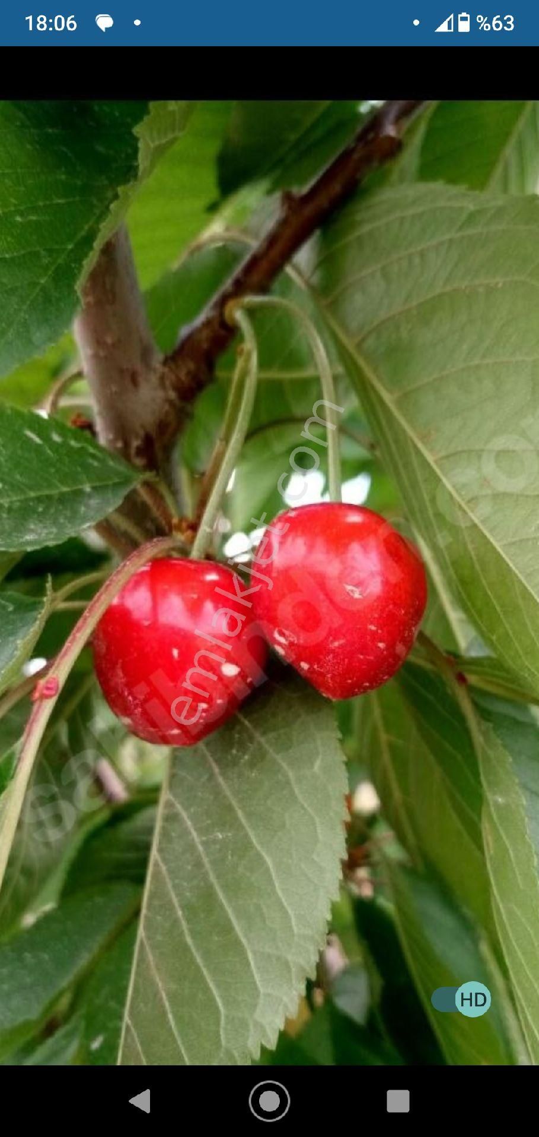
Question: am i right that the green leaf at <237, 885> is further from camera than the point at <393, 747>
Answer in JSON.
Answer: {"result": false}

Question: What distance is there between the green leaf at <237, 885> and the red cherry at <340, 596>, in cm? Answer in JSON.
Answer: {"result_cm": 4}

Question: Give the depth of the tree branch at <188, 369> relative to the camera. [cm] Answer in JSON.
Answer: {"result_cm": 23}

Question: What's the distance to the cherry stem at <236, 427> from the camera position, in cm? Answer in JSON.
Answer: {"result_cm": 21}

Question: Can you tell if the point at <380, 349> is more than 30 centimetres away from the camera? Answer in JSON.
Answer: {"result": false}

